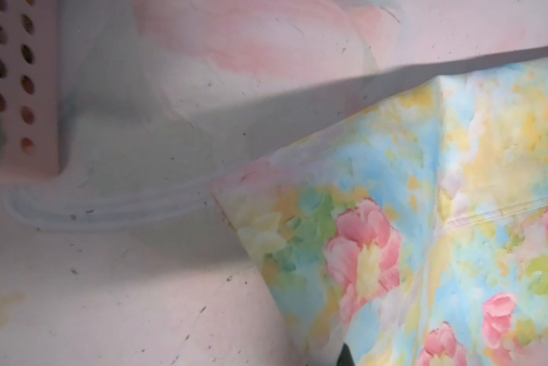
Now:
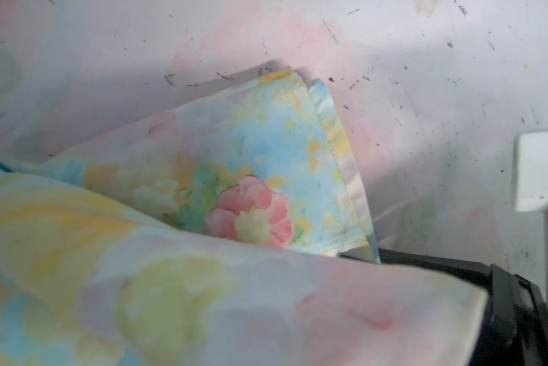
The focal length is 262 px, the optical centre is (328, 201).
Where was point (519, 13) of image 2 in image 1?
out of view
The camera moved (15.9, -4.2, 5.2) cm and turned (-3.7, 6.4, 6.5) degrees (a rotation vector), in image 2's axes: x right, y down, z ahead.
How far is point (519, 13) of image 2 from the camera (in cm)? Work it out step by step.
Match in image 1: out of view, so can't triangulate
Estimated depth: about 23.4 cm
